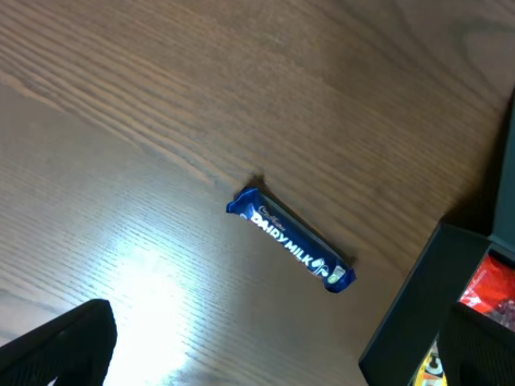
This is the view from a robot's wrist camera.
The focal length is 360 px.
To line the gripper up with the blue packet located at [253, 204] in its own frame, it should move 1.9 cm to the left and 8.3 cm down.
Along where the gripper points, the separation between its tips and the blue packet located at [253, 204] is 22.6 cm.
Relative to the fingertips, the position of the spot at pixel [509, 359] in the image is lower.
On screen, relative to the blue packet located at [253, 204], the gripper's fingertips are lower.
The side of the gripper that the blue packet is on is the left.
